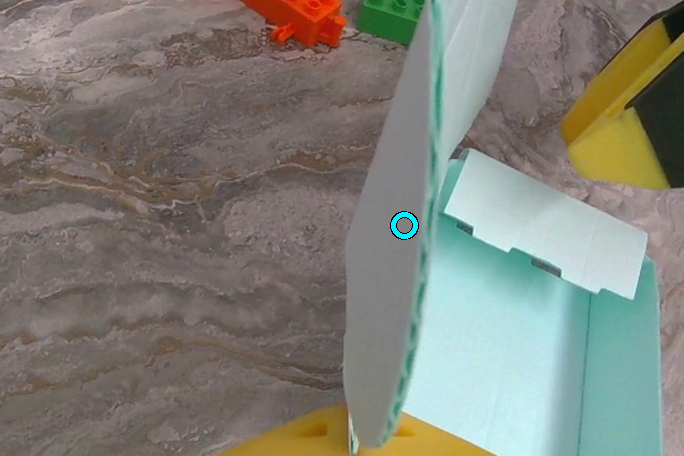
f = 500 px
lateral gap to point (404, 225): Right 6 mm
